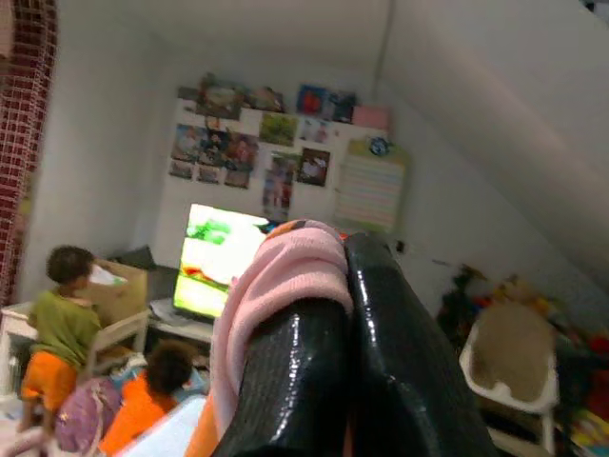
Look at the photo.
Find the distance between pixel <258, 280> and the camera. [cm] 7.1 centimeters
please estimate depth for pixel <326, 303>
[cm] 6.4 centimeters
What's the distance between pixel <326, 303> and pixel <360, 292>? [cm] 0.7 centimeters
Quick sanity check: pixel <360, 292> more than 3 centimeters out from the camera? (Y/N) Y
I'm wondering how far pixel <334, 290> is from pixel <324, 306>. [cm] 0.3 centimeters
Camera distance of pixel <262, 317>? [cm] 6.5 centimeters
Measure pixel <293, 292> to pixel <258, 280>, straight line. [cm] 1.0 centimeters
